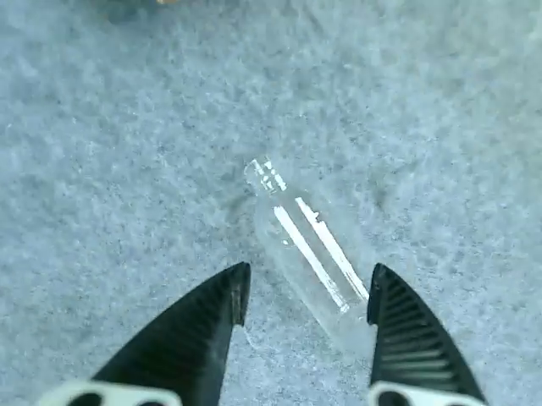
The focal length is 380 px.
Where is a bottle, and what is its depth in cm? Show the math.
Position in the image: (294, 234)
Edge pixels: (283, 275), (337, 243)
Size in pixels = √((337 - 283)² + (275 - 243)²) = 63 px
Actual size ≈ 3.5 cm
Distance from the camera = focal length · actual size / size in pixels = 380 · 3.5 / 63 = 21.1 cm
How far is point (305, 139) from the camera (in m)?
0.186
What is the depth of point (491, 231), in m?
0.219
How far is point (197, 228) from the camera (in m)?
0.196
